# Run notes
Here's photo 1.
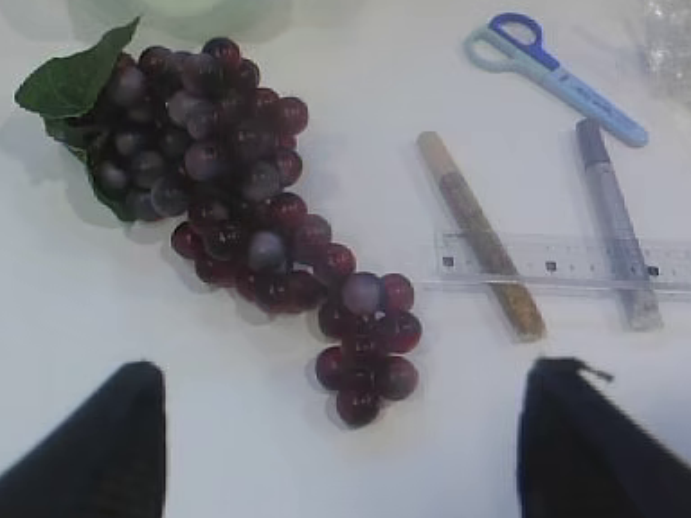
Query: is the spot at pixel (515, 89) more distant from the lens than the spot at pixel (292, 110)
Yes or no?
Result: Yes
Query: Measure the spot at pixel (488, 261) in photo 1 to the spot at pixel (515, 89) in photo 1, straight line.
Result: Approx. 0.141m
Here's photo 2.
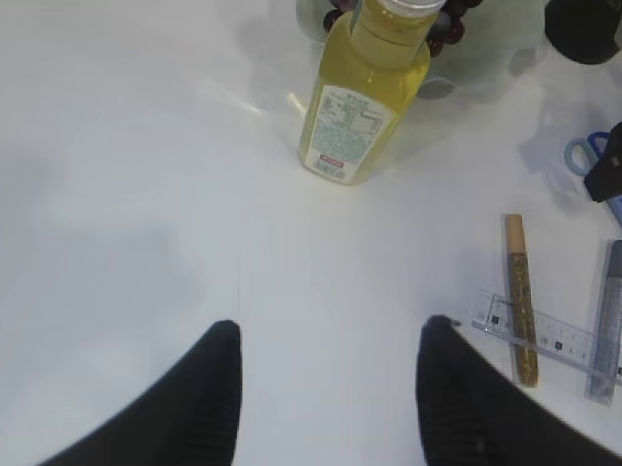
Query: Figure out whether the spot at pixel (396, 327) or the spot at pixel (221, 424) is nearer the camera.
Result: The spot at pixel (221, 424)
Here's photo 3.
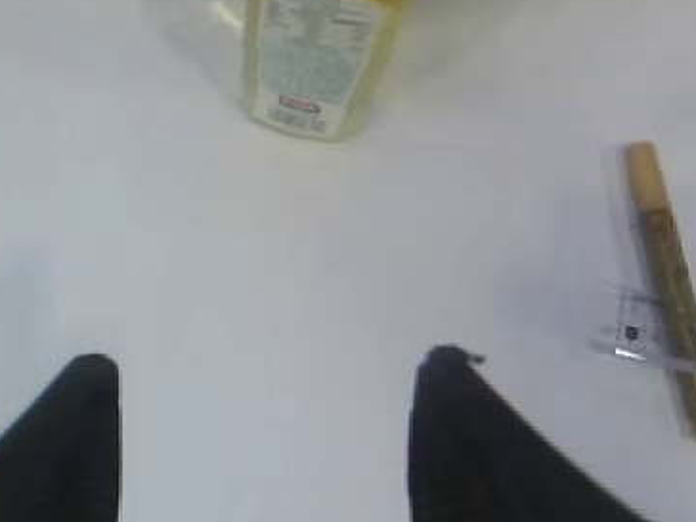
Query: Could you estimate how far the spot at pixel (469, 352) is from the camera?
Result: Approx. 0.408m
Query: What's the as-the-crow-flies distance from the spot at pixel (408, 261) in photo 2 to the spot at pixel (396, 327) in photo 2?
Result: Approx. 0.051m
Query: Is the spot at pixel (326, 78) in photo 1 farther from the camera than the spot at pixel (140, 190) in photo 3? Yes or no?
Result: Yes
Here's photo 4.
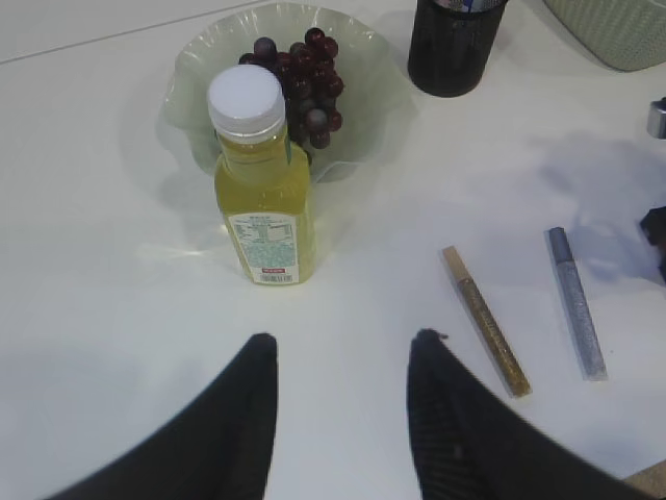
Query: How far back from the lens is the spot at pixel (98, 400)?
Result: Approx. 0.393m
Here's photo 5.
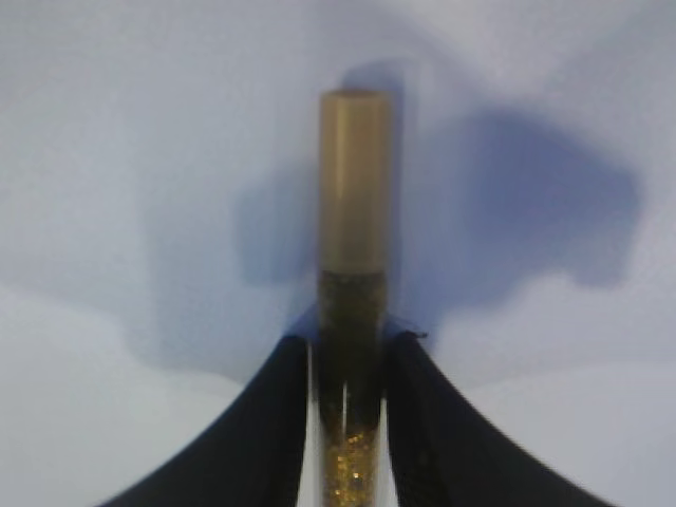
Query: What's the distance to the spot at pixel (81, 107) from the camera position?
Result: Approx. 0.096m
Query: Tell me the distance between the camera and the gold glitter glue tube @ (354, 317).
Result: Approx. 0.102m
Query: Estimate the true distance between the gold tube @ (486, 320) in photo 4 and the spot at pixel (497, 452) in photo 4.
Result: Approx. 0.353m
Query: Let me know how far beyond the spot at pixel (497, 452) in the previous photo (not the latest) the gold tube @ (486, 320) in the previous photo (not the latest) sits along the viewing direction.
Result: Approx. 0.337m
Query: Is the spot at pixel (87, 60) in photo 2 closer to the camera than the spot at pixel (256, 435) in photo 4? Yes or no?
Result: No
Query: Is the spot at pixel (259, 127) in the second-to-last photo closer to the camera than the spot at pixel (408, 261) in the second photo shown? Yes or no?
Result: Yes
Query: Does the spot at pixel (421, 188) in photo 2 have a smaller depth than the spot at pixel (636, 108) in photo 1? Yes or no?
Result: Yes
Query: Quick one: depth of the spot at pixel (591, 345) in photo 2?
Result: Approx. 0.408m
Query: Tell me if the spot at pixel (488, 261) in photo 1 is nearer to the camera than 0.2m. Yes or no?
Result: No
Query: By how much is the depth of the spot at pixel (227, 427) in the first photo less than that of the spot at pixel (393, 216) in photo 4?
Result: 0.084m
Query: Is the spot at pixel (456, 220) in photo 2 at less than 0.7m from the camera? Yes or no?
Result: Yes
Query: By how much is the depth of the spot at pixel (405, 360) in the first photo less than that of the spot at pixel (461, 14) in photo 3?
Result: 0.073m
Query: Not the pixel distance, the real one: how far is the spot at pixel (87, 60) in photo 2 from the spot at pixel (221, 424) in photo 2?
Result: Approx. 0.401m
